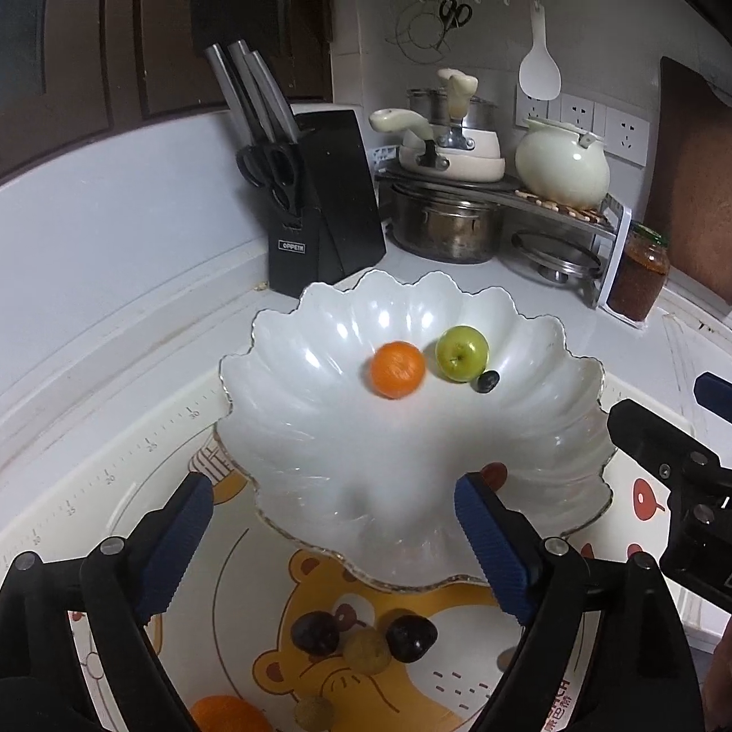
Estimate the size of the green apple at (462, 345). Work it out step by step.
True span ≈ 4.8 cm
Edges: (462, 325), (462, 382)
Apparent span = 382 - 325 = 57 px
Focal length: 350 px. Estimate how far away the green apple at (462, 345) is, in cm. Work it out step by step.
Depth = focal length × true span / apparent span = 350 × 4.8 / 57 = 29.5 cm
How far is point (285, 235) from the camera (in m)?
0.390
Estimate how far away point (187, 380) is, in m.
0.328
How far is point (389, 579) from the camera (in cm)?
13.1
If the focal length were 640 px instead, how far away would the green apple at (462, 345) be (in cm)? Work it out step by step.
Depth = focal length × true span / apparent span = 640 × 4.8 / 57 = 53.9 cm
